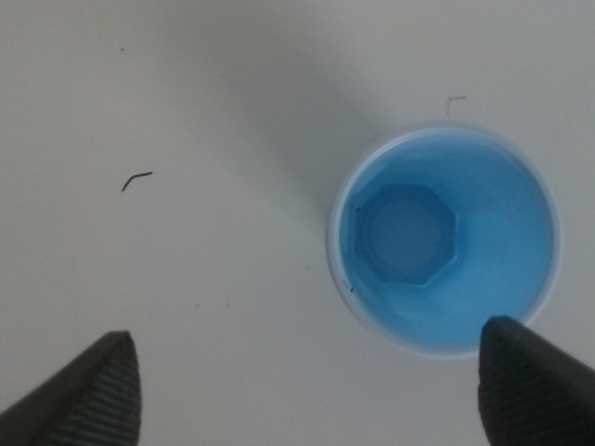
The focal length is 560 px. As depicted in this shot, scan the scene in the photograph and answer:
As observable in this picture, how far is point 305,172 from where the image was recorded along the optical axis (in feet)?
0.840

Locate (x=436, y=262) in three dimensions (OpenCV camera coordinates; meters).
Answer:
(0.061, 0.017, 0.247)

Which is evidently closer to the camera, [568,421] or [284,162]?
[568,421]

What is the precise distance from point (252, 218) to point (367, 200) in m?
0.053

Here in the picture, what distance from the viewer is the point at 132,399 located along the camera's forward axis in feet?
0.372

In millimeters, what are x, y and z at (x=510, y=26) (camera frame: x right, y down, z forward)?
(96, -89, 256)

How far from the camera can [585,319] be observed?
0.251 metres

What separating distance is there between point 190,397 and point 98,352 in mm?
159

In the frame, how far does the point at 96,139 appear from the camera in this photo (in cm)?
25.8

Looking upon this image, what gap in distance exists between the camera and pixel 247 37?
0.851 ft

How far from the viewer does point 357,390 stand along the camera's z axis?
25.2 cm

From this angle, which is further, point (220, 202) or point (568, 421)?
point (220, 202)

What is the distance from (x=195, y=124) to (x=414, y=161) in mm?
103

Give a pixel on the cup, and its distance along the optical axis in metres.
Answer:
(443, 238), 0.247 metres

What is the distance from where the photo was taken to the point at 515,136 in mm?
254

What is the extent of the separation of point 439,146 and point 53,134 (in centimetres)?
17.4

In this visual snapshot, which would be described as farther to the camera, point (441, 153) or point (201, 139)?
point (201, 139)

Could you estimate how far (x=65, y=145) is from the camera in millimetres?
259
